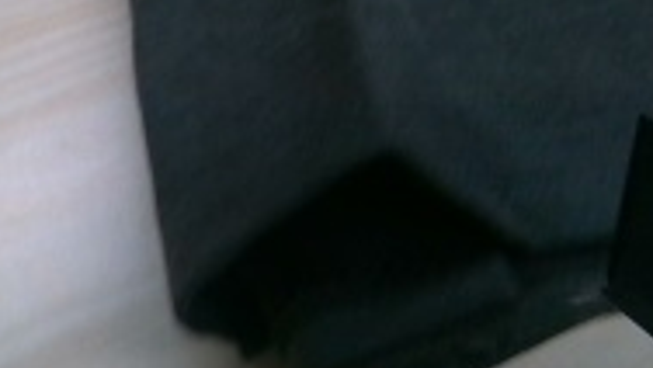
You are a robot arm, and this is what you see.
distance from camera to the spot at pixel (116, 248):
7.3 inches
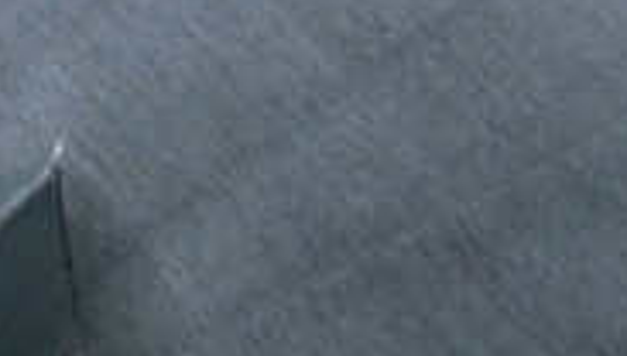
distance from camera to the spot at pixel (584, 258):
3.6 inches
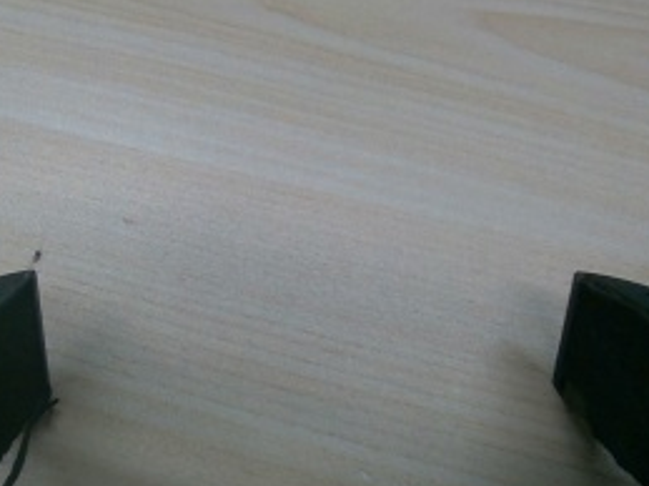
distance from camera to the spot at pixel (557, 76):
5.7 inches
